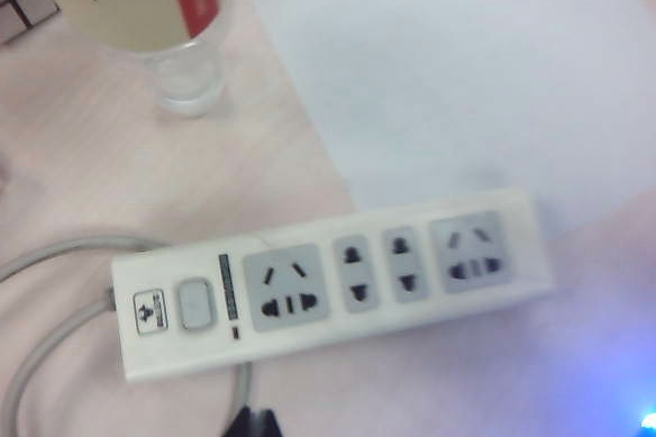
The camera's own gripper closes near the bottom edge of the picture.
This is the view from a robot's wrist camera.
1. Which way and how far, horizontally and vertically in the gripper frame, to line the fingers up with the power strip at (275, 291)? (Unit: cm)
0.5 cm to the left and 6.0 cm down
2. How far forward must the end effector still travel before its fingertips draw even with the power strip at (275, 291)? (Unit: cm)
Around 11.5 cm
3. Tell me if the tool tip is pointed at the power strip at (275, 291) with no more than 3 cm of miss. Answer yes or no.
No
